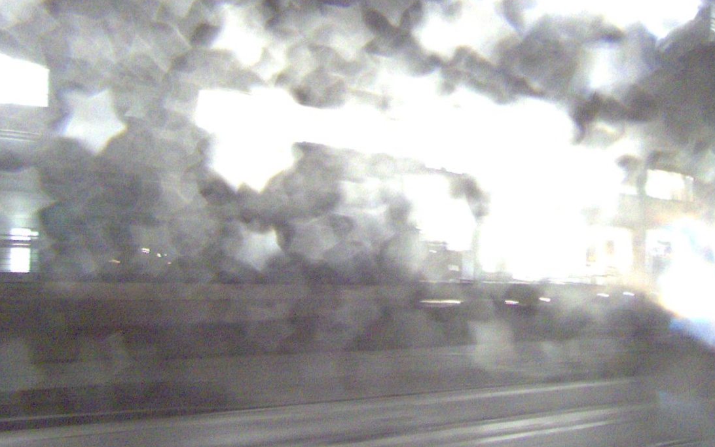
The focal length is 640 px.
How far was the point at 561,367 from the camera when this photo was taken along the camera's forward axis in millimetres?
11167

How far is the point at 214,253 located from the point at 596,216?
62.0 ft

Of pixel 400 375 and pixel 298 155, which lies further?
pixel 298 155

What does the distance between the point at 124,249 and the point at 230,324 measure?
4.82 meters

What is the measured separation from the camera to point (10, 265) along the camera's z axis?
17033 millimetres

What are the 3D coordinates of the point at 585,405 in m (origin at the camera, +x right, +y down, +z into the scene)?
(2.85, 2.19, 7.88)

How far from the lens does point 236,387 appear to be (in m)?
8.97

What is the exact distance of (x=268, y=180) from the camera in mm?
20523

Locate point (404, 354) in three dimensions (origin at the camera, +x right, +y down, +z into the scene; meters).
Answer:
(0.95, 2.54, 12.83)

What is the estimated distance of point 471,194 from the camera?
2675 cm

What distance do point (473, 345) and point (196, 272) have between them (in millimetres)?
9083

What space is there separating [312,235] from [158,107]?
1289 cm

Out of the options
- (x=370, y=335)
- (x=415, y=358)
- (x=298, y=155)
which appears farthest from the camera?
(x=298, y=155)

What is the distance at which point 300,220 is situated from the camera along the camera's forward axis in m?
21.4

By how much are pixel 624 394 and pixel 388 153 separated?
593 inches

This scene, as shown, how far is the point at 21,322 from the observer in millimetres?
15049

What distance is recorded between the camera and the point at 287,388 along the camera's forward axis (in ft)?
29.7

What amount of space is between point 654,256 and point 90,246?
26.3m

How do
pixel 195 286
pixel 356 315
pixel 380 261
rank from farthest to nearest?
pixel 380 261 > pixel 195 286 > pixel 356 315

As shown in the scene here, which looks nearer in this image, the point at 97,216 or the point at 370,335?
the point at 370,335

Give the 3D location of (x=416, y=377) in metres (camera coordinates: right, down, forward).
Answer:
(0.94, 2.35, 10.05)

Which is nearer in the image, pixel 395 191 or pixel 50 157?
pixel 50 157

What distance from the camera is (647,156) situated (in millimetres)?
32418
